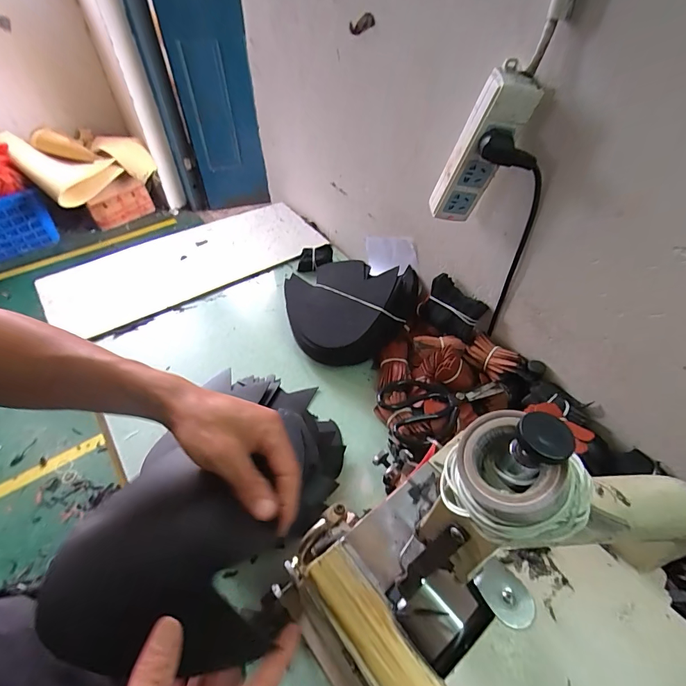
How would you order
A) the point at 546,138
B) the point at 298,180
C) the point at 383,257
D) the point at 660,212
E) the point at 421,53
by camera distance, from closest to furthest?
the point at 660,212 < the point at 546,138 < the point at 421,53 < the point at 383,257 < the point at 298,180

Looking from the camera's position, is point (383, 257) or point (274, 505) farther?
point (383, 257)

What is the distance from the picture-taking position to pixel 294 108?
79.7 centimetres

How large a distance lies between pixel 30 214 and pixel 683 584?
236.7 centimetres

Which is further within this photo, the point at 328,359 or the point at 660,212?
the point at 328,359

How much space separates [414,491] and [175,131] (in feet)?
6.85

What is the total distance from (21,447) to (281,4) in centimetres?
145.7

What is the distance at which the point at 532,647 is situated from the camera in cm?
28.9

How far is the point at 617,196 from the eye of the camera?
38.1 centimetres

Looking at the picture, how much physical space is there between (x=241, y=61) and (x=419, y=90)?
1425 millimetres

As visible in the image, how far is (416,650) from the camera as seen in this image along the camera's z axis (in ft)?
0.94

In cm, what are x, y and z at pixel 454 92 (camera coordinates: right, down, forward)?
(17.7, -39.9, 61.3)

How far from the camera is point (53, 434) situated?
1289mm

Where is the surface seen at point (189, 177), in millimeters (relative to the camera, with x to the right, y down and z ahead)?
(-802, -868, 2016)

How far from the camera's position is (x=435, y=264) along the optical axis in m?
0.65

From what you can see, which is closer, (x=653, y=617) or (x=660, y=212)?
(x=653, y=617)

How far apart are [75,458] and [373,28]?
1.42 m

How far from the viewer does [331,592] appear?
0.32 m

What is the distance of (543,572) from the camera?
32.2 cm

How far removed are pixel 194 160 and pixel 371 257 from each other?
164.2 cm

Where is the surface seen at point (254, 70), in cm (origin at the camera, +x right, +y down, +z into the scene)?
(-18.5, -56.8, 80.2)

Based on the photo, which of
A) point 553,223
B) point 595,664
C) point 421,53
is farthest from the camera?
point 421,53

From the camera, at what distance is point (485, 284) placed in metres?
0.58
